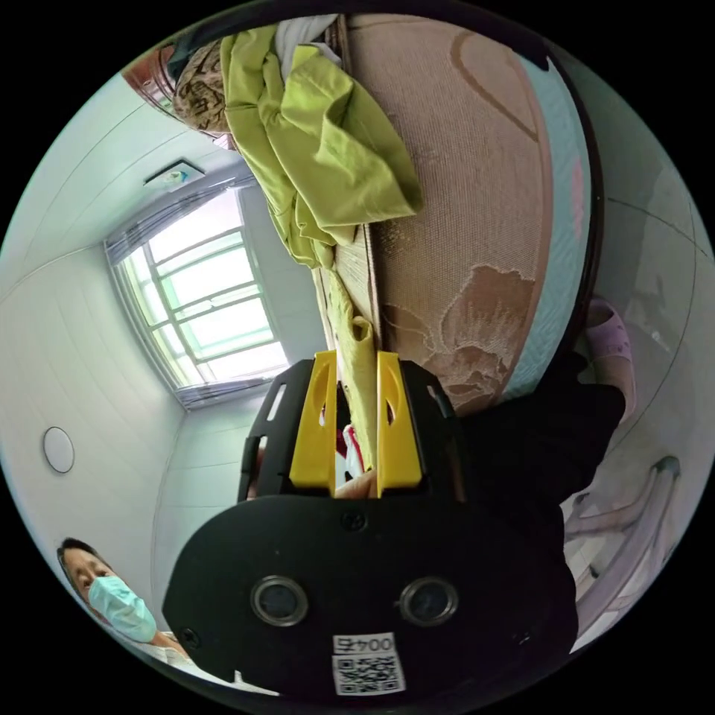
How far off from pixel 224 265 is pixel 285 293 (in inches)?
42.21

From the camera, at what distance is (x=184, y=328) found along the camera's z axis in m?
2.791

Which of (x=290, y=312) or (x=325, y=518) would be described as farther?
(x=290, y=312)

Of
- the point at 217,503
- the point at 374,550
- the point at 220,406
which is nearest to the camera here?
the point at 374,550

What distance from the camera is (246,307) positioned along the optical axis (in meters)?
3.057

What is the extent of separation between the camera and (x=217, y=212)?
6.867 feet

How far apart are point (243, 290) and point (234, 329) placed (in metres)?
0.725

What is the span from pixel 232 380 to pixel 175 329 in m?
1.421

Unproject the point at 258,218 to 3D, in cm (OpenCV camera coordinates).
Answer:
(-141.4, -204.8, 230.8)

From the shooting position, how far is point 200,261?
2.385 meters

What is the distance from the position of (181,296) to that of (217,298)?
2.159ft

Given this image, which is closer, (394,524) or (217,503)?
(394,524)

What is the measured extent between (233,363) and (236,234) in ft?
7.337

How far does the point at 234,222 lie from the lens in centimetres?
226.4

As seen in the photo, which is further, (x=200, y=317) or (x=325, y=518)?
(x=200, y=317)

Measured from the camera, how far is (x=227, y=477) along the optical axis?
101.23 inches

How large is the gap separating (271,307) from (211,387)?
1.993m

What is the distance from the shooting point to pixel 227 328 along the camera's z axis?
10.249 ft

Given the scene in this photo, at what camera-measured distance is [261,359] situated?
3.666m

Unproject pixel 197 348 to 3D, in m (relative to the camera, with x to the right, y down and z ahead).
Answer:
(-2.894, -0.299, 3.071)

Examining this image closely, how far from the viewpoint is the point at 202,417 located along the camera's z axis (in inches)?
133.90

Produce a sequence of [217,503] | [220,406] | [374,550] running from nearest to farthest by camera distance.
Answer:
[374,550], [217,503], [220,406]

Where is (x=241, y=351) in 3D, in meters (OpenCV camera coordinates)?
(-2.126, -0.249, 3.413)
